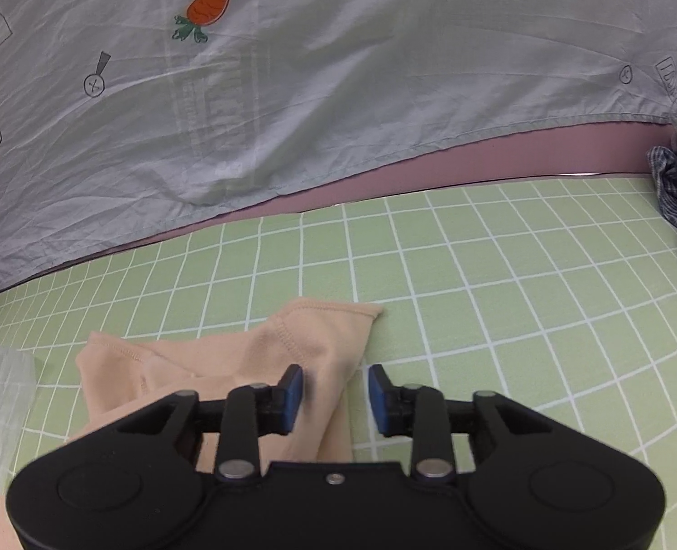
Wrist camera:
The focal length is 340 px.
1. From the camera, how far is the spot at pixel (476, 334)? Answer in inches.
About 7 inches.
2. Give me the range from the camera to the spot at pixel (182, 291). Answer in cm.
About 26 centimeters.
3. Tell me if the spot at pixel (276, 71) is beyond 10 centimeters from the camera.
Yes.
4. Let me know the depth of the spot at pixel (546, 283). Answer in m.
About 0.20 meters.
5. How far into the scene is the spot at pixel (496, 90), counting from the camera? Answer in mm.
About 263 millimeters.
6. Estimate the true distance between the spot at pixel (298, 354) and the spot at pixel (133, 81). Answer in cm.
About 28 centimeters.
